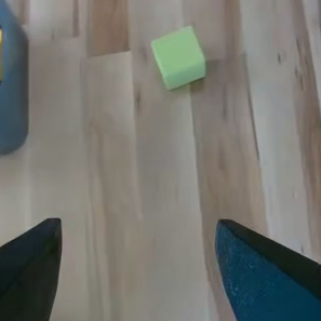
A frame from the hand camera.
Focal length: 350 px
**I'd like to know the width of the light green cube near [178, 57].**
1.3 inches

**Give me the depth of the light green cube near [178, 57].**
9.7 inches

